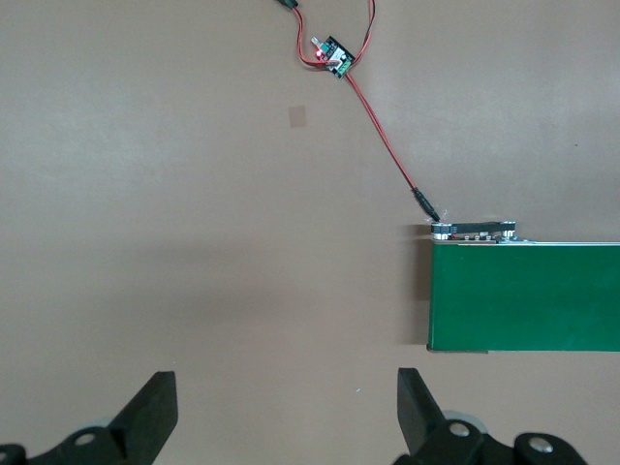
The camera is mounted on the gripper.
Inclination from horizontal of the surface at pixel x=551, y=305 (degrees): 2
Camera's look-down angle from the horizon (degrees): 82
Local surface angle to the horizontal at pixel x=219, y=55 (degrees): 0
